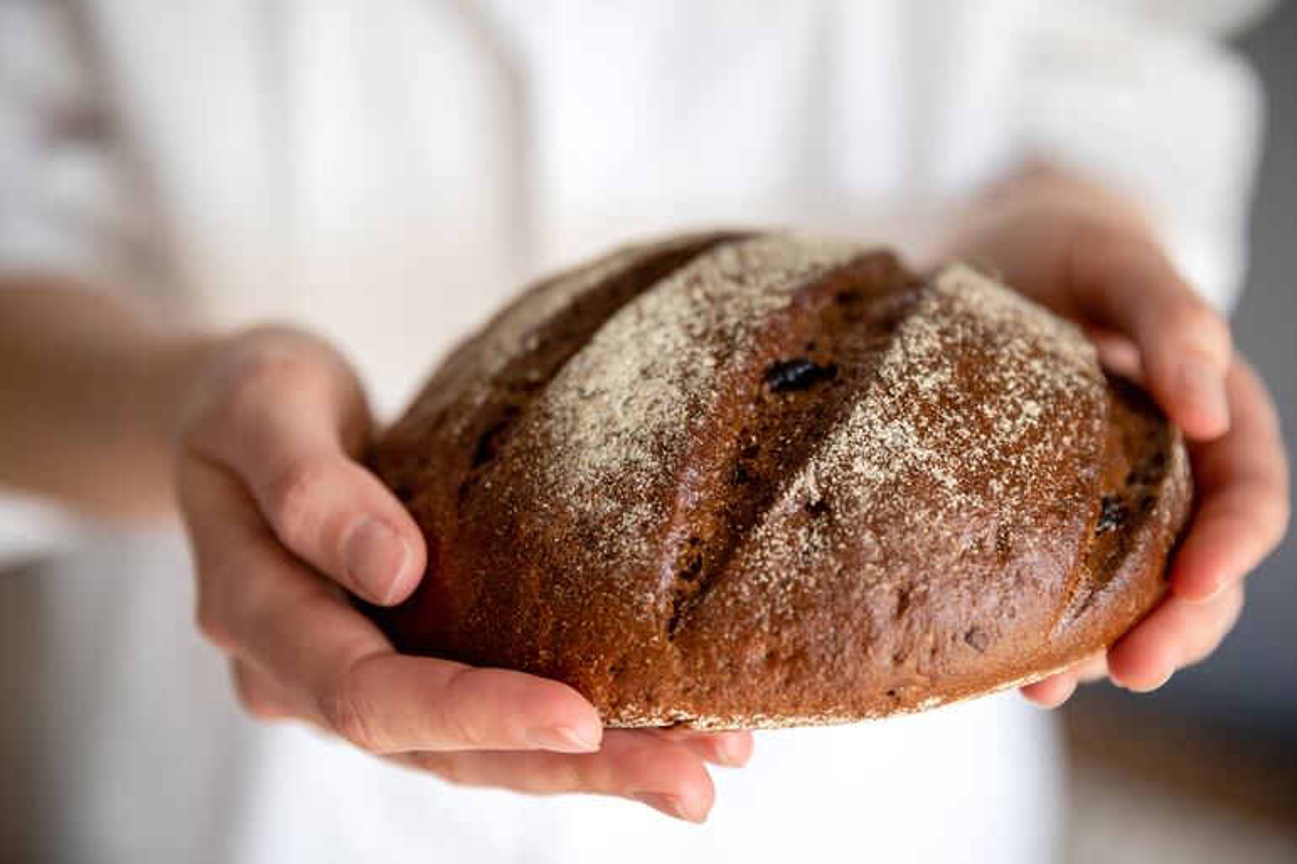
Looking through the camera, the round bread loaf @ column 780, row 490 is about 37 cm away.
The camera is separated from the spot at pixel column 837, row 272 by 42 cm.
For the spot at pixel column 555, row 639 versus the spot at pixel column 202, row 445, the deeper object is the spot at pixel column 202, row 445.
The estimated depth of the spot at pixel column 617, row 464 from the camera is 38 cm.
